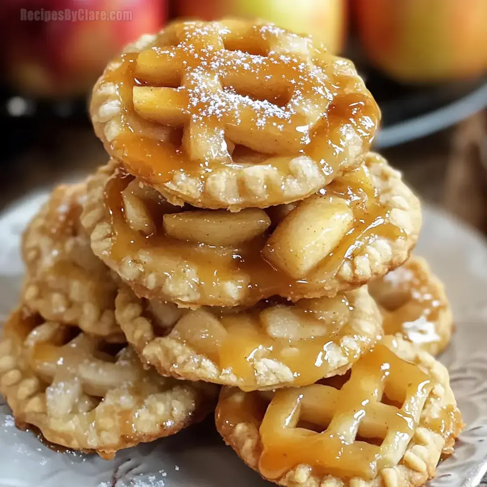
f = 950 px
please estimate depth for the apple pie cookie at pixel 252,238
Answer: Approximately 21.5 centimeters.
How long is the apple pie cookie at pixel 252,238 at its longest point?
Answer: Approximately 7.3 centimeters.
